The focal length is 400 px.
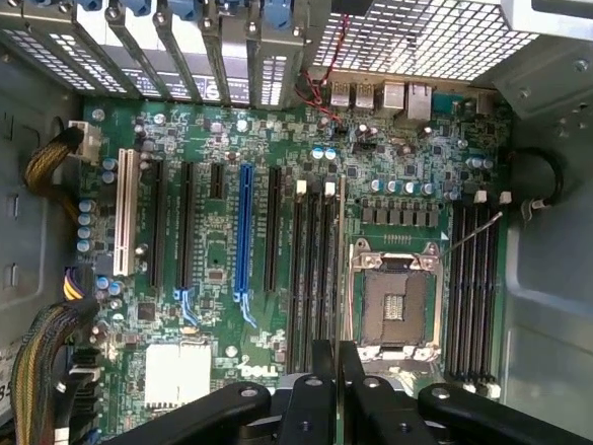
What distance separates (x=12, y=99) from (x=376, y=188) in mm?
230

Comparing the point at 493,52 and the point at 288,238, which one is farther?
the point at 288,238

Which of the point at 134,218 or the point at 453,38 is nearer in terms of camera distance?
the point at 453,38

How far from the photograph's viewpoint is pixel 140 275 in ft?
0.934

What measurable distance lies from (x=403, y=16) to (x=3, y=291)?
9.93 inches

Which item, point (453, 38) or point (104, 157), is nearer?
point (453, 38)

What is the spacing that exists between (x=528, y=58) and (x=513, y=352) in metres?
0.211

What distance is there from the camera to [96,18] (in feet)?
0.594

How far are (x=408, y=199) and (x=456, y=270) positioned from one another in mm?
67

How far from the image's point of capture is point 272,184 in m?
0.286

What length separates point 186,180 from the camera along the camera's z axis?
28.0cm

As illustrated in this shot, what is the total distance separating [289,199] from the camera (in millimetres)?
296

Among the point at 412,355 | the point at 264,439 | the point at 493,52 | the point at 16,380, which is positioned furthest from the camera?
the point at 412,355

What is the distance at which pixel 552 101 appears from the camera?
23.0 centimetres

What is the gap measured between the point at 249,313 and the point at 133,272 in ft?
0.287

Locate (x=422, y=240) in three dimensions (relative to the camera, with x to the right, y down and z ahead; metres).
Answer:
(0.097, 0.014, 0.306)

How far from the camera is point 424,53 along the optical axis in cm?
23.2

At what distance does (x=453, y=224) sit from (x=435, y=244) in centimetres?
2.1

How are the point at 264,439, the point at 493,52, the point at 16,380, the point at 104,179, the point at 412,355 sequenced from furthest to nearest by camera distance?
the point at 412,355 → the point at 104,179 → the point at 493,52 → the point at 16,380 → the point at 264,439

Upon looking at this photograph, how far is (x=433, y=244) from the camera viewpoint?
30.6 cm

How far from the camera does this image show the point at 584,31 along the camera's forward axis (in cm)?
17.5

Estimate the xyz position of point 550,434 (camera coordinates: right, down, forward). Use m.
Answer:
(0.053, 0.044, 0.080)

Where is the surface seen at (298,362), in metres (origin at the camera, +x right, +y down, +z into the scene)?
(0.002, 0.103, 0.292)
